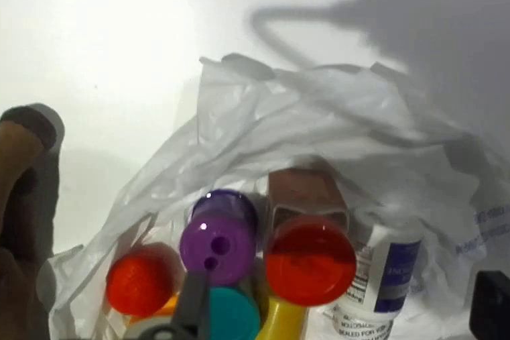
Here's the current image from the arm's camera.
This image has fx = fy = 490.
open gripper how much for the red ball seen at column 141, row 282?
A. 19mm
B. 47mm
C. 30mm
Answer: B
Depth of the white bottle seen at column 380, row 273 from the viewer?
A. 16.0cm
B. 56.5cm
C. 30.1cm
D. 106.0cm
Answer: C
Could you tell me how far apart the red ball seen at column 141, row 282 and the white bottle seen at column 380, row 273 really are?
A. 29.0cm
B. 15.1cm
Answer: B
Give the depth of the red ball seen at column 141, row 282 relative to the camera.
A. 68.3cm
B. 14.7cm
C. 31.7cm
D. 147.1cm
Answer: C
